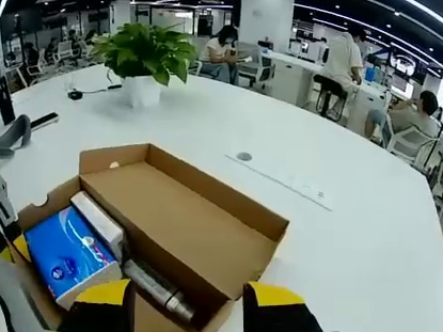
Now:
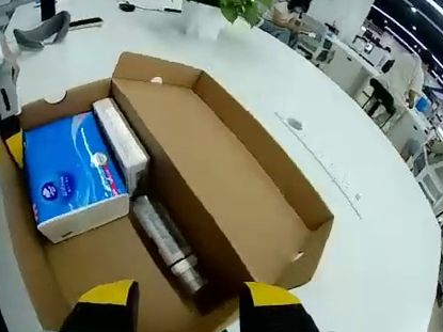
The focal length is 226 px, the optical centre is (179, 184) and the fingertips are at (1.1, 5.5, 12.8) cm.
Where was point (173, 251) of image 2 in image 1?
[163, 293]
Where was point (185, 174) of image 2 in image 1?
[151, 234]
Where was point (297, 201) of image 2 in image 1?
[254, 222]
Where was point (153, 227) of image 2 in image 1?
[142, 280]
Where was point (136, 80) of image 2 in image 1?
[98, 171]
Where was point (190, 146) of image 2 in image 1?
[151, 211]
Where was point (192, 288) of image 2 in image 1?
[187, 317]
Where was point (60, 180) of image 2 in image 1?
[63, 263]
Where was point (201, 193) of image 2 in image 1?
[165, 244]
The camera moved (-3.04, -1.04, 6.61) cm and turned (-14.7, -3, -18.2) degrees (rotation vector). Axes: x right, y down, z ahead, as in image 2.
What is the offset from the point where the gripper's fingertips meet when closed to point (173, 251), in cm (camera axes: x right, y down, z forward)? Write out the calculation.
Same point in image 1: (163, 293)
Lens distortion: too large to triangulate
Estimated depth ~ 21.6 cm
Right of the camera ~ -0.6 cm
Down from the camera ~ 6.6 cm
Offset = (right, down, depth) - fingertips = (-0.6, 6.6, 21.6) - (1.1, 5.5, 12.8) = (-1.7, 1.1, 8.8) cm
Between the fingers? no
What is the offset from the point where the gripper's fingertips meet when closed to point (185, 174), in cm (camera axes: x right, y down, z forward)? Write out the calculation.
Same point in image 1: (151, 234)
Lens distortion: small
Without the rotation = (151, 234) rotated by (14.7, 3, 18.2) degrees = (158, 167)
Shift in x = 158 - 185 = -27 px
Pixels from centre = 158 - 179 = -21 px
Depth = (focal length * move right - pixels from centre * move ahead) / shift = (226 * (-3.04) - (-21) * 6.61) / (-27) = (-687.04 - (-138.81)) / (-27) = -548.23 / (-27) = 20.3 cm
Right of the camera = (x - centre x) * depth / focal length = (185 - 179) * 20.3 / 226 = 0.5 cm
Down from the camera = (y - centre y) * depth / focal length = (174 - 184) * 20.3 / 226 = -0.9 cm
Offset = (right, down, depth) - fingertips = (0.5, -0.9, 20.3) - (1.1, 5.5, 12.8) = (-0.6, -6.4, 7.5) cm
Between the fingers? no
